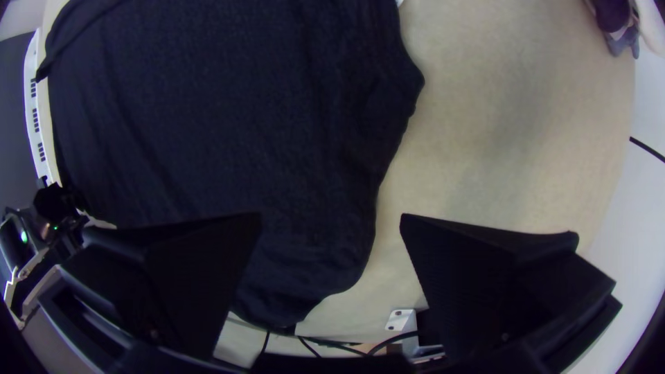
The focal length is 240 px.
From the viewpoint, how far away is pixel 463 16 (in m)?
0.124

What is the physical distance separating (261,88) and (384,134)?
92mm

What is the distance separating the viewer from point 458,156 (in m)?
0.161

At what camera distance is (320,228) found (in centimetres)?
19.2

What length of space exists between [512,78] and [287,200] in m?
0.203

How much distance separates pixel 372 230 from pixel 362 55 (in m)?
0.131

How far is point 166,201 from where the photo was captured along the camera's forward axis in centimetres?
21.6

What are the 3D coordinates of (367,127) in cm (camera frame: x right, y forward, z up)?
(2.2, 15.2, 2.0)

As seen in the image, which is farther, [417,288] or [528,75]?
[417,288]

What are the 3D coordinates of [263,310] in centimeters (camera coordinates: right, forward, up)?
(-8.6, 24.3, -18.9)

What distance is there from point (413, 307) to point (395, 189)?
16.7 cm

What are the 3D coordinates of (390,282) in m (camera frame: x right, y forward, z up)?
(0.059, 0.216, -0.127)

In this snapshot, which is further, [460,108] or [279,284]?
[279,284]

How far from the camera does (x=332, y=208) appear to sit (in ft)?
0.601

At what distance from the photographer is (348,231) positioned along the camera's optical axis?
0.184 m

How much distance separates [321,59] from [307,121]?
44mm

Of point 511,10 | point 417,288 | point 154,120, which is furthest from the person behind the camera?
point 417,288

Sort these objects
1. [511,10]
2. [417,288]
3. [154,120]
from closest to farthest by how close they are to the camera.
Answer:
[511,10] → [154,120] → [417,288]

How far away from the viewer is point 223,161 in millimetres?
186

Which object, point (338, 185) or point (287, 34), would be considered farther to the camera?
point (338, 185)

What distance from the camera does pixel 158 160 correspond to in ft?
0.650

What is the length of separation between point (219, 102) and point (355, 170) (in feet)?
0.382

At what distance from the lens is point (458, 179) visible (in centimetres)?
16.7
